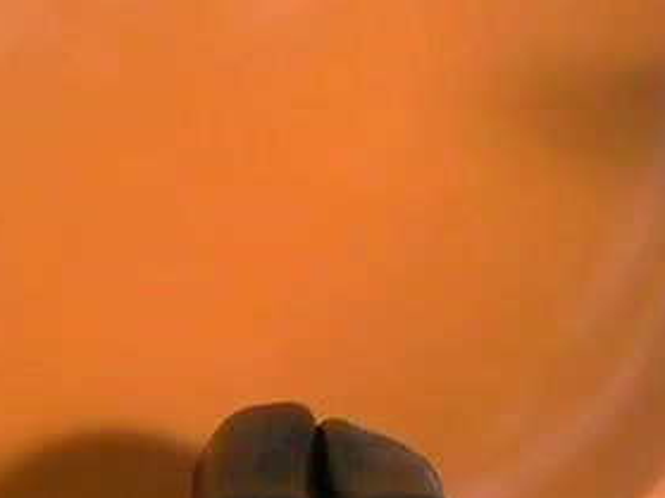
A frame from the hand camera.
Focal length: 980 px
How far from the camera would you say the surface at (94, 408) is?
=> 11.3 cm
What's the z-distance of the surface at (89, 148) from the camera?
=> 13.8 cm
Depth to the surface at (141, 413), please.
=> 11.4 cm
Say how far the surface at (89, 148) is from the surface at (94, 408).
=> 4.2 cm
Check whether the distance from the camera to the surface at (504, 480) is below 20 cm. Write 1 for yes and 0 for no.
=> 1
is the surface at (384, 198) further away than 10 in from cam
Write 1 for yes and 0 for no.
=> 0
